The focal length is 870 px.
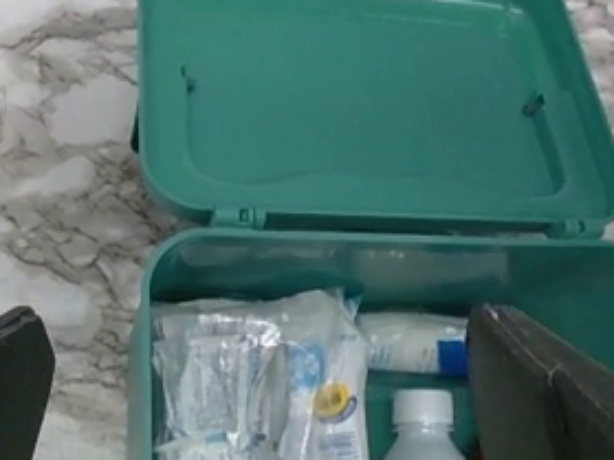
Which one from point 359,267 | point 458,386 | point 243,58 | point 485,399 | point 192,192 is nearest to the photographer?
point 485,399

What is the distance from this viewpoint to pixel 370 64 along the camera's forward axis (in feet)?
1.346

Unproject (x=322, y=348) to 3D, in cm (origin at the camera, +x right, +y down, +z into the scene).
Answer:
(0.6, 5.0, 36.2)

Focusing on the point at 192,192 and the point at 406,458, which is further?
the point at 406,458

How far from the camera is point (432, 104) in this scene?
1.339ft

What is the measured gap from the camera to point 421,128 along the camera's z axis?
0.397 meters

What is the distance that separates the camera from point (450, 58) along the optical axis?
42.7 centimetres

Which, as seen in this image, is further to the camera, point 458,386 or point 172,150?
point 458,386

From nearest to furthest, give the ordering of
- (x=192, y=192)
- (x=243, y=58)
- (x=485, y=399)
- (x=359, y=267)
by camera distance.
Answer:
(x=485, y=399) < (x=192, y=192) < (x=359, y=267) < (x=243, y=58)

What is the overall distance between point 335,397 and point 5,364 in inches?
9.58

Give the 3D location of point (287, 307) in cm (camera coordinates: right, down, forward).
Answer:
(-0.8, 3.2, 36.4)

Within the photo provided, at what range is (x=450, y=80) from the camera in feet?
1.376

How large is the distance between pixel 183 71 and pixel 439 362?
0.611 ft

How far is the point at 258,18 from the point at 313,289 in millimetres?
130

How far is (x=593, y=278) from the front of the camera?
0.383 m

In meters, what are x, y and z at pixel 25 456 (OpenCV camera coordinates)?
(-0.045, 0.036, 0.137)

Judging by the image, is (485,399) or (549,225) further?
(549,225)

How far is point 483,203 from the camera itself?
14.55 inches

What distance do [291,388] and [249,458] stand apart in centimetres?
3.3

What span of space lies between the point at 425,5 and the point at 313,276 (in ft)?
0.526

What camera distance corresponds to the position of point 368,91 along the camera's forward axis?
40.2 centimetres

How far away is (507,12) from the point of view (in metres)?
0.453

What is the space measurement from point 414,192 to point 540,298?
0.305ft
